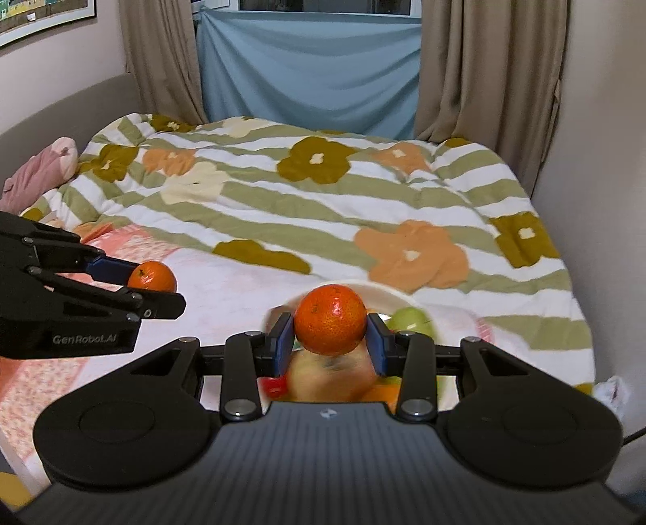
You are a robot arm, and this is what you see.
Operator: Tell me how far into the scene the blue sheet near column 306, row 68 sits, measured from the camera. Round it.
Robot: 1.28 m
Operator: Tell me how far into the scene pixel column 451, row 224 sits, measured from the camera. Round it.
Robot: 0.74 m
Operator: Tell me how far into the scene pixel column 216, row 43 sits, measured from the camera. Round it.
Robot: 1.24 m
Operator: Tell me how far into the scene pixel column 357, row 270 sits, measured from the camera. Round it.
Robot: 0.65 m
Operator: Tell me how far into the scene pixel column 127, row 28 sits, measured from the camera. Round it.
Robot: 1.03 m
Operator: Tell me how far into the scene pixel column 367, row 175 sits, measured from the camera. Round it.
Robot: 0.85 m
